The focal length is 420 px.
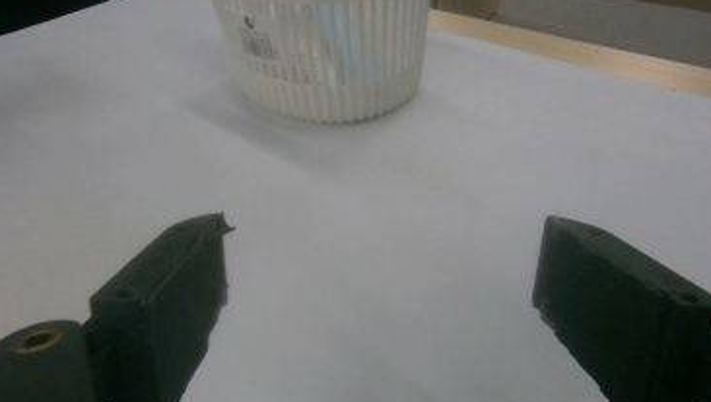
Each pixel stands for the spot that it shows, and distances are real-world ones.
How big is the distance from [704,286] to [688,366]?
16.0 centimetres

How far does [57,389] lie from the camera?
0.050 meters

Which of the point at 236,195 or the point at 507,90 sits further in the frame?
the point at 507,90

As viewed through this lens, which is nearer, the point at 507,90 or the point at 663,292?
the point at 663,292

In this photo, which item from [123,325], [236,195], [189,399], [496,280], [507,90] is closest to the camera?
[123,325]

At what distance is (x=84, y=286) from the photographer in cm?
20.4

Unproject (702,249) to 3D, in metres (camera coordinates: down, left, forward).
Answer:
(0.023, -0.166, 0.207)

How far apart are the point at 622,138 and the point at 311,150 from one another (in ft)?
0.657

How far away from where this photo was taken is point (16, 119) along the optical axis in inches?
12.90

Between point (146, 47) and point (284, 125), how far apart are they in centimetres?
22.3

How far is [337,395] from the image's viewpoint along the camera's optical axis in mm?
162

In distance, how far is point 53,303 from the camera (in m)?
0.196

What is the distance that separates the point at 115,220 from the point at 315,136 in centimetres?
13.5

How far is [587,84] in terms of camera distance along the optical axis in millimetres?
328

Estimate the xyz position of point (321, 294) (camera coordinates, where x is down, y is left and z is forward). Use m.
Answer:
(0.044, 0.016, 0.196)

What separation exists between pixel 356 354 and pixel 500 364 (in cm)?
5.7

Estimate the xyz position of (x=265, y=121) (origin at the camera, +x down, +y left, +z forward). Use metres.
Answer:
(-0.058, 0.066, 0.308)

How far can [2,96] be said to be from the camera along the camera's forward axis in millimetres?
357

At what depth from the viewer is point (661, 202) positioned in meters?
0.231

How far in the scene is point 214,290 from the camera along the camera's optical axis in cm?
8.6

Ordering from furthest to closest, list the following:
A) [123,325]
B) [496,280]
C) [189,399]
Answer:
1. [496,280]
2. [189,399]
3. [123,325]

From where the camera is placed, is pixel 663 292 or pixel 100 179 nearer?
pixel 663 292

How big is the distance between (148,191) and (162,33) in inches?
10.51
